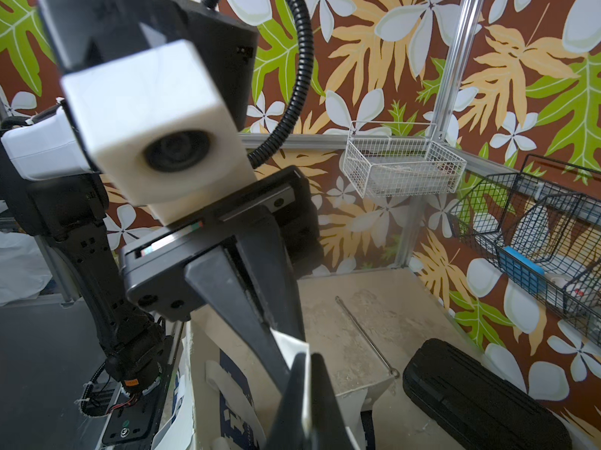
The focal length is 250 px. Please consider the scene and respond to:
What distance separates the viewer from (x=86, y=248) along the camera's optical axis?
1.232 feet

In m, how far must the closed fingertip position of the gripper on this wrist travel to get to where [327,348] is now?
0.56

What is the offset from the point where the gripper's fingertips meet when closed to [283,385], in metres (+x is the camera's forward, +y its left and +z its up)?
(0.004, 0.010, -0.008)

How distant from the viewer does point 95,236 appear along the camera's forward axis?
0.38 meters

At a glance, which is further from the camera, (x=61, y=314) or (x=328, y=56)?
(x=61, y=314)

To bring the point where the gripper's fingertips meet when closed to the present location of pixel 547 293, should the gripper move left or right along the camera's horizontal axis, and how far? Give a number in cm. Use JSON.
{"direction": "right", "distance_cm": 34.4}

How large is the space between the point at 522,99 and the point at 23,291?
124.7cm

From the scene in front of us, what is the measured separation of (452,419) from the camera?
440mm

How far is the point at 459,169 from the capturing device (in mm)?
620

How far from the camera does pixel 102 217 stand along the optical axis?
390 mm

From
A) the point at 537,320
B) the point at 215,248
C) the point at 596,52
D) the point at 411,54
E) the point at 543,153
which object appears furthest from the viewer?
the point at 411,54

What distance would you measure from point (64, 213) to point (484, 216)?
2.676 feet

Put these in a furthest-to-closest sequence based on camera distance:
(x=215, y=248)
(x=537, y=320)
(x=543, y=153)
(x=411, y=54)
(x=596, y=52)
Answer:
(x=411, y=54), (x=537, y=320), (x=543, y=153), (x=596, y=52), (x=215, y=248)

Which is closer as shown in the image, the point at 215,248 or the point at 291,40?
the point at 215,248

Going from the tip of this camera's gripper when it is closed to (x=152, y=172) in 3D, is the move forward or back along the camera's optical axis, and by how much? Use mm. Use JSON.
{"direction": "back", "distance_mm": 22}

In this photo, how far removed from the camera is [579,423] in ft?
1.47

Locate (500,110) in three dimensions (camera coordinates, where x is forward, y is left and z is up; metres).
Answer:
(0.551, -0.448, 0.240)

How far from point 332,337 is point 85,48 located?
0.66 m

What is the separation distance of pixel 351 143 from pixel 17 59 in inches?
26.94

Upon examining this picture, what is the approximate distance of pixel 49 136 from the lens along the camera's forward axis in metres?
0.27

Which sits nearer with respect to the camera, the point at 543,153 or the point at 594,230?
the point at 594,230

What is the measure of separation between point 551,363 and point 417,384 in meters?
0.27

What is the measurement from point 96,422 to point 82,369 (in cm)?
13.0

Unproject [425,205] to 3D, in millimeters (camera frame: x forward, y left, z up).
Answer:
(815, -411, 60)

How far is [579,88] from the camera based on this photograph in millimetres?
415

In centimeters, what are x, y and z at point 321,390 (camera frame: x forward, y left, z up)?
(7.3, -0.6, -4.5)

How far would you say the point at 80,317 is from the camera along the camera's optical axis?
0.65 m
